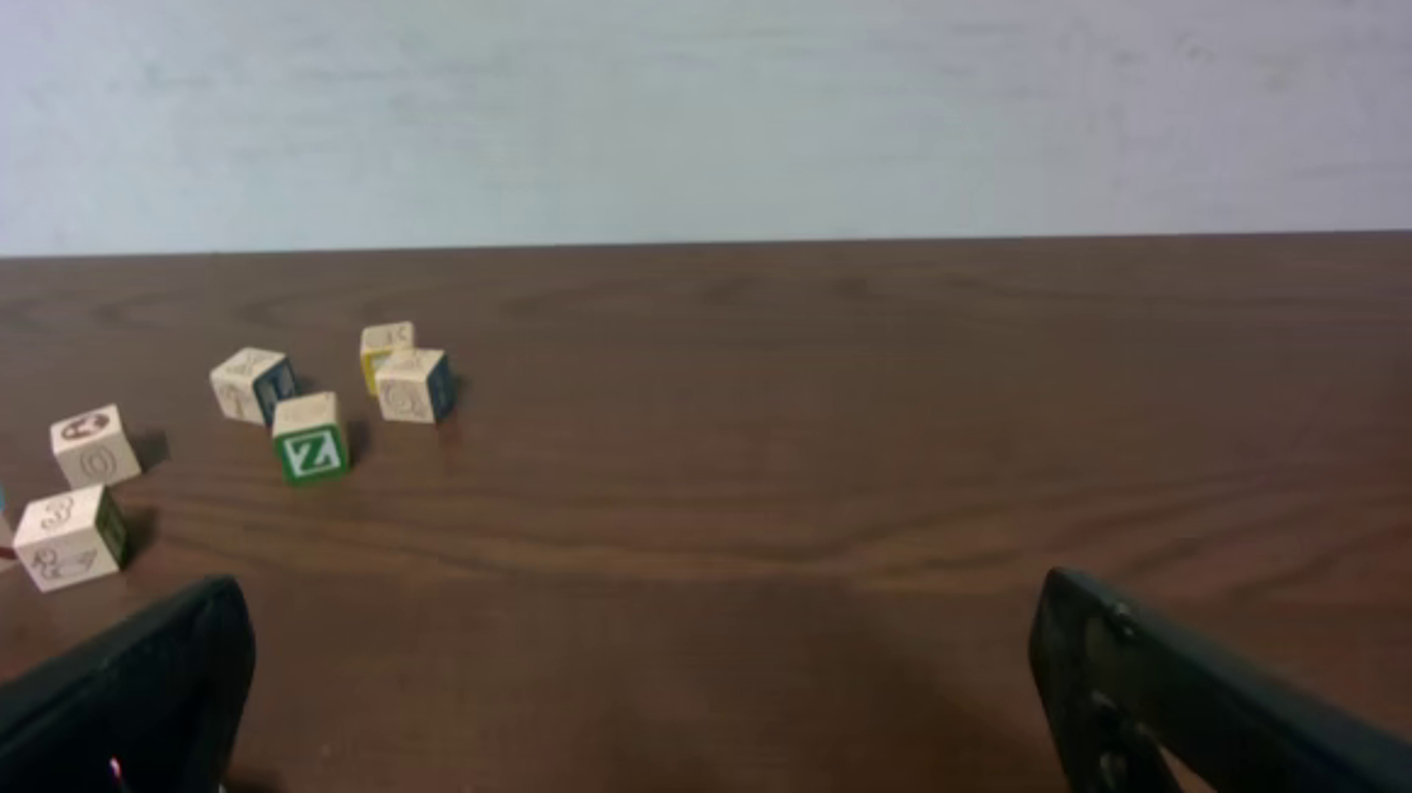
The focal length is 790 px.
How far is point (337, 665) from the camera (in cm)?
29.3
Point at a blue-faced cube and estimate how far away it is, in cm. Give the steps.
Position in the image: (251, 378)
Opposite edges: (217, 399), (293, 374)
Apparent span = sqrt((293 - 217)^2 + (399 - 374)^2) = 80 px
Actual span ≈ 4.1 cm
Depth = focal length * actual span / apparent span = 790 * 4.1 / 80 = 40.5 cm
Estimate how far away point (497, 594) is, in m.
0.318
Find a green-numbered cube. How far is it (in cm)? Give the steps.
Position in the image: (305, 429)
Opposite edges: (299, 397), (318, 480)
Apparent span = sqrt((318 - 299)^2 + (480 - 397)^2) = 85 px
Actual span ≈ 4.2 cm
Depth = focal length * actual span / apparent span = 790 * 4.2 / 85 = 39.0 cm
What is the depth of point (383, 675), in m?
0.289
